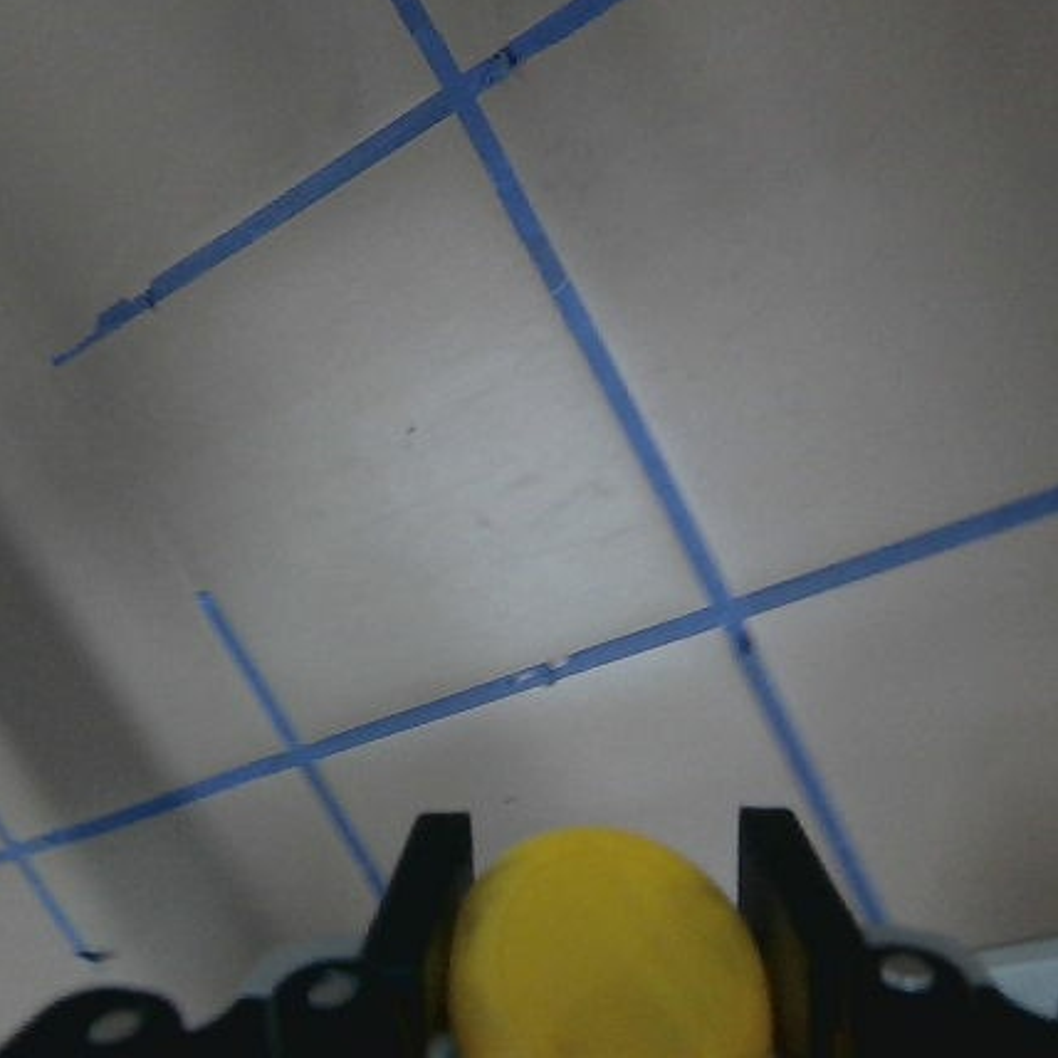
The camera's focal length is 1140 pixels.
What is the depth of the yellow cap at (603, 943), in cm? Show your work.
Physical size ≈ 3.5 cm
Edges: (456, 943), (752, 943)
Size in the image = 752 - 456 = 296 px
Depth = focal length × physical size / size in the image = 1140 × 3.5 / 296 = 13.5 cm
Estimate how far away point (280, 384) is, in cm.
51.7
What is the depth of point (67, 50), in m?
0.488
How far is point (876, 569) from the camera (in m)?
0.459
